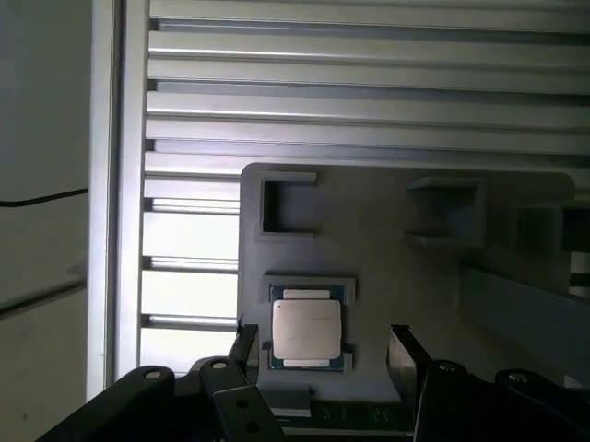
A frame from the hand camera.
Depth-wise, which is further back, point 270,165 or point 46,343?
point 46,343

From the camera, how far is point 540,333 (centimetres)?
15.2

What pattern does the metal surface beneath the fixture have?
Parallel ridges and grooves

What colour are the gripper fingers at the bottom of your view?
The gripper fingers are black.

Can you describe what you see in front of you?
I see a computer processor sitting in a grey fixture on a ribbed metal table, with my black gripper fingers at the bottom of the view.

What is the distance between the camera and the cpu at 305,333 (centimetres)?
22.4

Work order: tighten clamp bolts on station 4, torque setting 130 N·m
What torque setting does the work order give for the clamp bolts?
130 N·m

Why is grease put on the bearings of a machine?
Grease reduces friction and wear between the moving parts.

